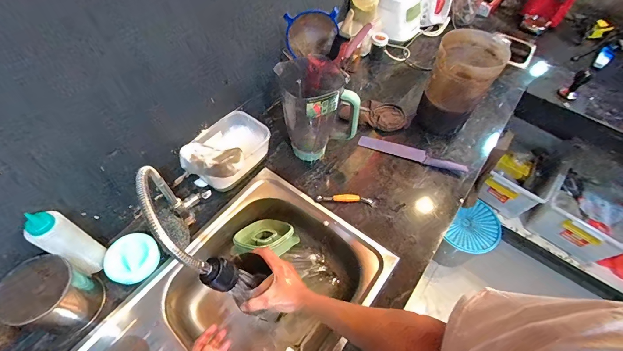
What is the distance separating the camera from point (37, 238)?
525mm

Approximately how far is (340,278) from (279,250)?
0.163m

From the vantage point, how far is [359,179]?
82.4cm

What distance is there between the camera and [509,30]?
125.8cm

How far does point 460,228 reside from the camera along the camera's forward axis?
1393 millimetres

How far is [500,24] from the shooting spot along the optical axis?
1.282 meters

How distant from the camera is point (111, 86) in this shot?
54.0cm

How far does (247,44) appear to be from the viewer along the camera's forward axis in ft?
2.439

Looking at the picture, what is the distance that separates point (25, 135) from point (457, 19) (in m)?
1.344

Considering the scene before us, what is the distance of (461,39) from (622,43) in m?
0.836

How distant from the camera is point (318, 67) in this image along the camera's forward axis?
0.775 m

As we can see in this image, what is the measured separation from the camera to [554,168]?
141.1 centimetres

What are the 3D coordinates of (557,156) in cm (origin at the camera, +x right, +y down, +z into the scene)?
(114.7, -8.9, 143.4)

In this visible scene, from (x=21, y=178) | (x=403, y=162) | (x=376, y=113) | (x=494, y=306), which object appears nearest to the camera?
(x=494, y=306)

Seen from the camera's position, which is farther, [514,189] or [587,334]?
[514,189]

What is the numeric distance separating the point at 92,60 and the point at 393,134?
0.718 meters

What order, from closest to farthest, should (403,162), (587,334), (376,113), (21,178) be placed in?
(587,334) < (21,178) < (403,162) < (376,113)

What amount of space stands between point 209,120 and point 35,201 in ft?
1.208

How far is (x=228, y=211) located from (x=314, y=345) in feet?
1.179

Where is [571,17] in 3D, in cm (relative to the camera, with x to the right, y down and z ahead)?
(106.7, -64.9, 126.6)

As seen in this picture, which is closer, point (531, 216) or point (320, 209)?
point (320, 209)

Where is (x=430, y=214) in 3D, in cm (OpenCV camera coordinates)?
(29.2, 9.5, 75.6)

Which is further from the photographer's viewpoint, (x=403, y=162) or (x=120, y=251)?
(x=403, y=162)
